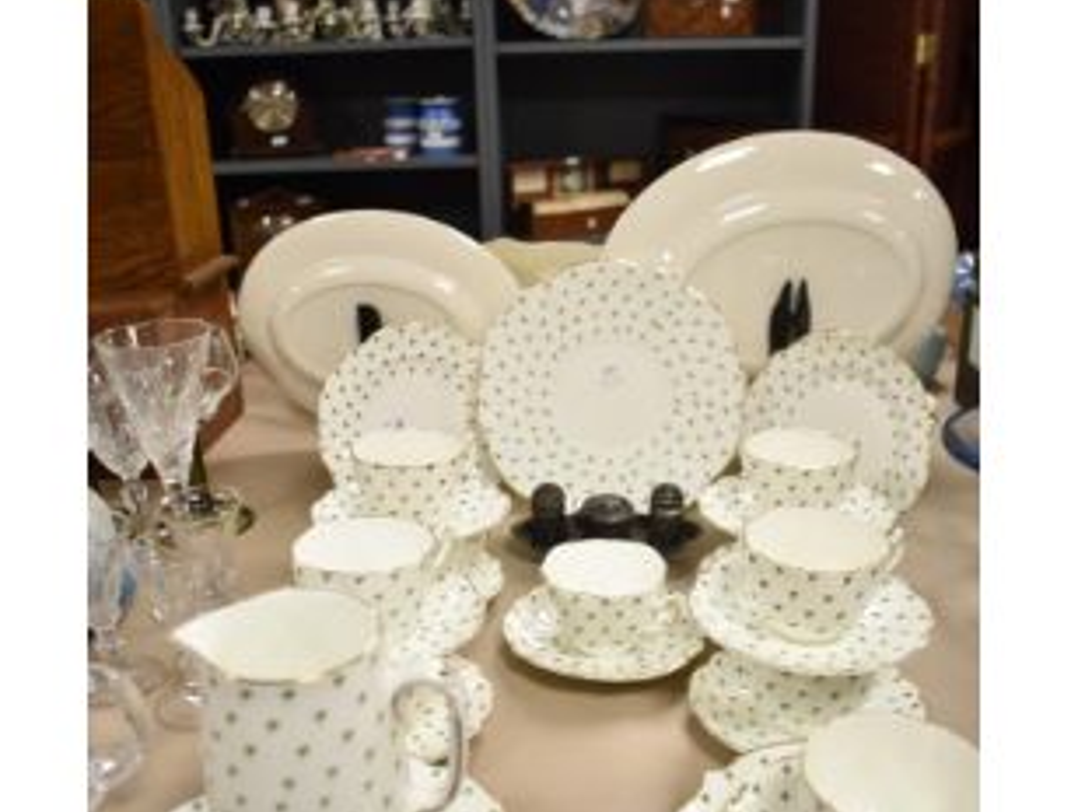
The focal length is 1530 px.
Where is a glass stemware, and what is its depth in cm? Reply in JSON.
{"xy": [194, 582], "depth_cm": 91.2}
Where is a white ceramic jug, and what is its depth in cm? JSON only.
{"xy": [309, 775], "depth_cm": 59.9}
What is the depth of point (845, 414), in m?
1.008
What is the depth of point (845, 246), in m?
1.115
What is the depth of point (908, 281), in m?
1.110
